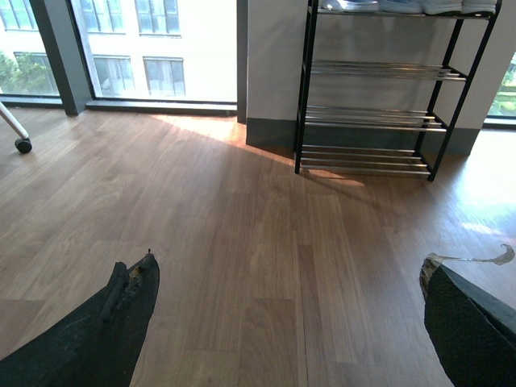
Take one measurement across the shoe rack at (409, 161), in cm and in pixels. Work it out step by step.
Physical span: about 52.4 cm
Edge pixels: (301, 80), (469, 90)
Span in pixels = sqrt((469 - 301)^2 + (90 - 80)^2) = 168 px
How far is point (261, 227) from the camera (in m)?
0.890
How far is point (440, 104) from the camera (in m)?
1.196
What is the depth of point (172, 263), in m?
0.774
